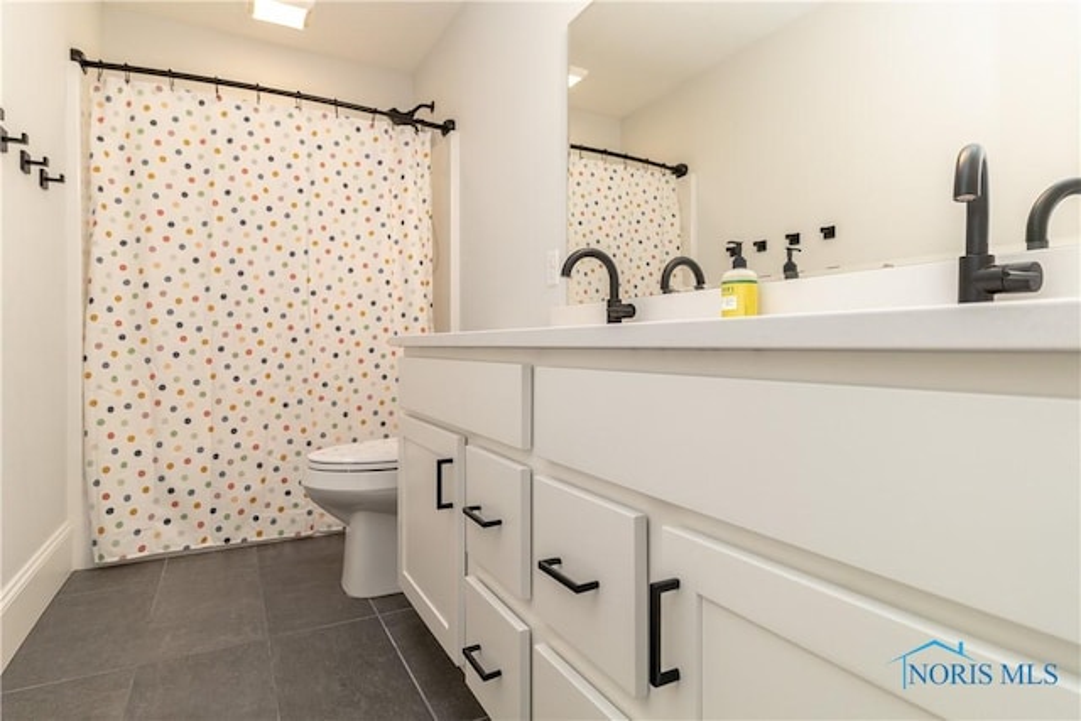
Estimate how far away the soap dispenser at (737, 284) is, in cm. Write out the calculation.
Endpoints: (740, 241), (740, 317)
Actual size ≈ 15.5 cm
Size in the image = 317 - 241 = 76 px
Focal length ≈ 590 px
Distance = focal length × actual size / size in the image = 590 × 15.5 / 76 = 120.3 cm
